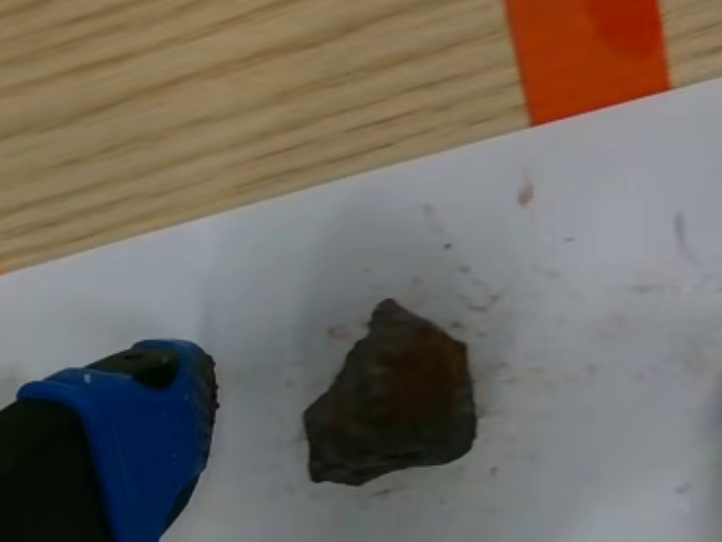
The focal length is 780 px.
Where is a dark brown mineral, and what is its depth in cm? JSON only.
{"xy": [397, 409], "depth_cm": 10.7}
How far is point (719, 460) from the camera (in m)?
0.127
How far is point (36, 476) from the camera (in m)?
0.081
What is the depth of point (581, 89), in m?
0.107
